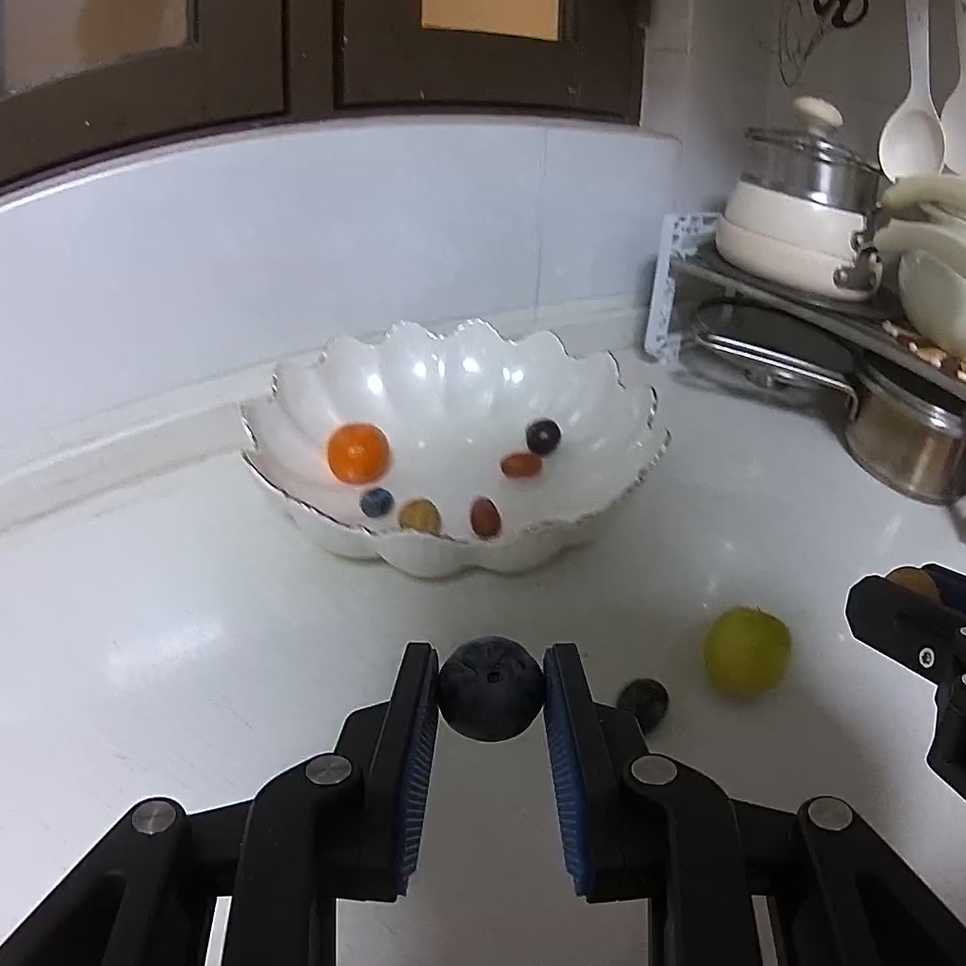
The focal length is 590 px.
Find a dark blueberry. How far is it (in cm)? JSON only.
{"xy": [490, 691], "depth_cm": 11.0}
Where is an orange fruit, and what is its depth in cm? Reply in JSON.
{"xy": [359, 452], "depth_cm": 39.7}
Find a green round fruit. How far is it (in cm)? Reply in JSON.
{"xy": [746, 651], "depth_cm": 26.6}
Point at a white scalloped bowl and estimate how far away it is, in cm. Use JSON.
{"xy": [459, 380], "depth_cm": 49.5}
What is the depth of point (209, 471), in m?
0.439
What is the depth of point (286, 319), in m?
0.441
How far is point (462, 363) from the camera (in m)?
0.496
